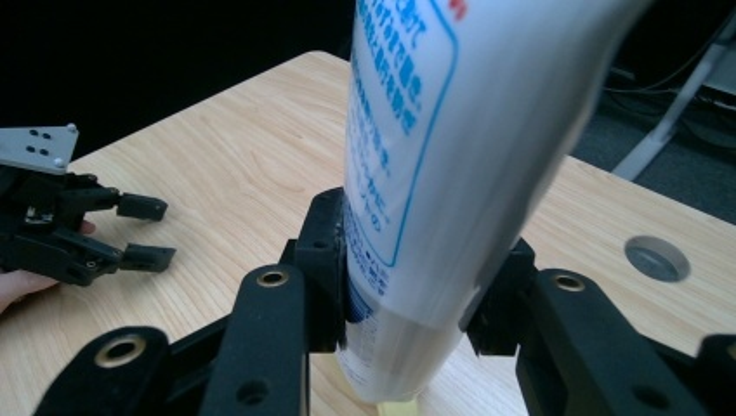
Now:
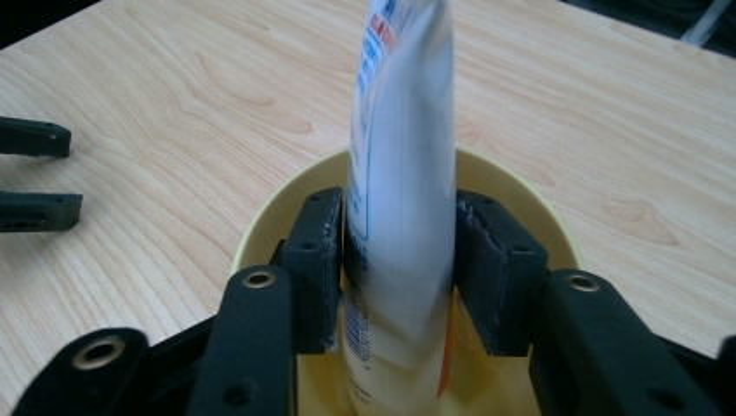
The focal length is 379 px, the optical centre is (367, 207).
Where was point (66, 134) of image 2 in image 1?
[165, 205]
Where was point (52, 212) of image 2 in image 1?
[159, 259]
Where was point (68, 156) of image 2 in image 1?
[162, 220]
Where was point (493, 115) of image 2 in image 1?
hidden
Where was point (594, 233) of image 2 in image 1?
hidden
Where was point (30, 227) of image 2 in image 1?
[147, 265]
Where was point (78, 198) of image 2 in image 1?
[174, 251]
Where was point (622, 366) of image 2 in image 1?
on the gripper
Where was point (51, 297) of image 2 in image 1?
[154, 312]
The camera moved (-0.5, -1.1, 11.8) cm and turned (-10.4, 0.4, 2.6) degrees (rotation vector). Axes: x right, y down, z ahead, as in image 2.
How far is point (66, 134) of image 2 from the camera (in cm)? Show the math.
Match in image 1: (165, 205)
Lens distortion: small
Corrected for the turn = (165, 205) rotated by (10.4, -0.4, -2.6) degrees = (157, 145)
Disparity in x = 157 − 66 = 91 px
Pixels from centre = 157 − 367 = -210 px
Depth = (focal length × move right − pixels from centre × move ahead) / disparity = (379 × (-0.5) − (-210) × 11.8) / 91 = (-189.5 − (-2478)) / 91 = 2288.5 / 91 = 25.1 cm
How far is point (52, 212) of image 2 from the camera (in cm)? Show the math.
Match in image 1: (159, 259)
Lens distortion: small
Corrected for the turn = (159, 259) rotated by (10.4, -0.4, -2.6) degrees = (159, 199)
Disparity in x = 159 − 52 = 107 px
Pixels from centre = 159 − 367 = -208 px
Depth = (focal length × move right − pixels from centre × move ahead) / disparity = (379 × (-0.5) − (-208) × 11.8) / 107 = (-189.5 − (-2454.4)) / 107 = 2264.9 / 107 = 21.2 cm
